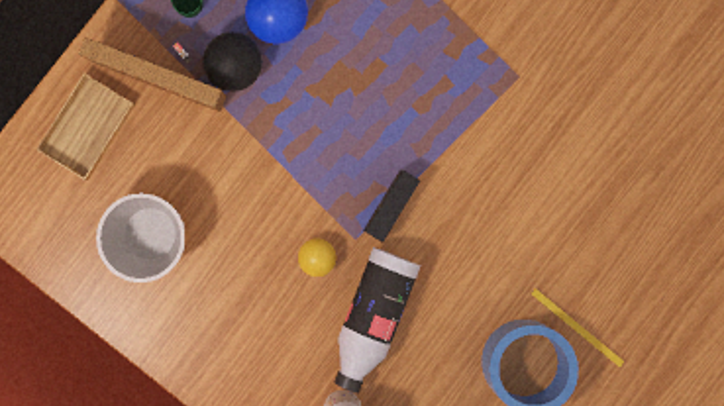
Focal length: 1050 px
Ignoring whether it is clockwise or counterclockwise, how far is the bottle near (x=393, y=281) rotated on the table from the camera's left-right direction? 69°
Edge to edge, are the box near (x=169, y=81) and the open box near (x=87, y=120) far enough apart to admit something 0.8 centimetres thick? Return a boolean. true
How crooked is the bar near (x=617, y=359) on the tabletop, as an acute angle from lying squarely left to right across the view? 40°
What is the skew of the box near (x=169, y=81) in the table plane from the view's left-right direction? 21°
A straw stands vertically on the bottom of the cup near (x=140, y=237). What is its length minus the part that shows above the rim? 7.8 centimetres
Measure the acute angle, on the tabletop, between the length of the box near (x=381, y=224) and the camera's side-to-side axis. 58°
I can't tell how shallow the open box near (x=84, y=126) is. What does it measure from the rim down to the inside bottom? 2.2 centimetres
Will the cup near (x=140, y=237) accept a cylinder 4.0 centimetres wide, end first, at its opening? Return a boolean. true
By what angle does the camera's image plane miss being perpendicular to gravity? 4°
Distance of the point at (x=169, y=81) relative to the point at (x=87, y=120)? 14.3 centimetres
